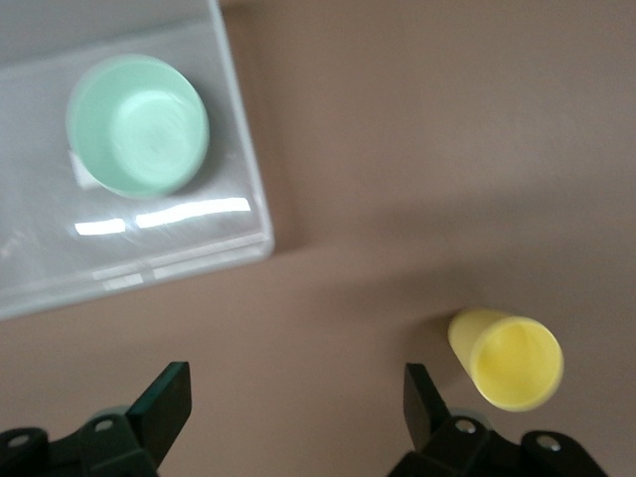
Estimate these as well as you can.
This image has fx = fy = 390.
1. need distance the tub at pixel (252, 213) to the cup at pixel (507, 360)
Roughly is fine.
284 millimeters
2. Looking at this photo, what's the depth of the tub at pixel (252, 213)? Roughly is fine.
385 millimeters
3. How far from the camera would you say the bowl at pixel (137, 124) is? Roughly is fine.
376 millimeters
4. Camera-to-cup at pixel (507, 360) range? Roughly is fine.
365 millimeters
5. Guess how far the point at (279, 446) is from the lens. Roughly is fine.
403 millimeters
